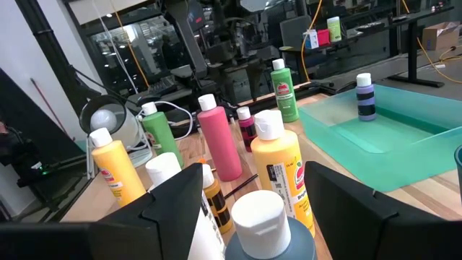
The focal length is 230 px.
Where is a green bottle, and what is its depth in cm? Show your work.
Location: (281, 76)
Endpoints: (275, 92), (293, 88)
Span in pixels = √((293 − 275)² + (92 − 88)²) = 18 px
Real span ≈ 4.7 cm
Distance from the camera = focal length × real span ÷ span in pixels = 230 × 4.7 ÷ 18 = 60.1 cm
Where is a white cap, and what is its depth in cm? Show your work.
Location: (258, 215)
Endpoints: (236, 231), (286, 219)
Span in pixels = √((286 − 236)² + (231 − 219)²) = 51 px
Real span ≈ 2.8 cm
Distance from the camera = focal length × real span ÷ span in pixels = 230 × 2.8 ÷ 51 = 12.6 cm
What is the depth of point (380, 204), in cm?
6.5
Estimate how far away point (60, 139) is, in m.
2.88
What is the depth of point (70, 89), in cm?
64.8
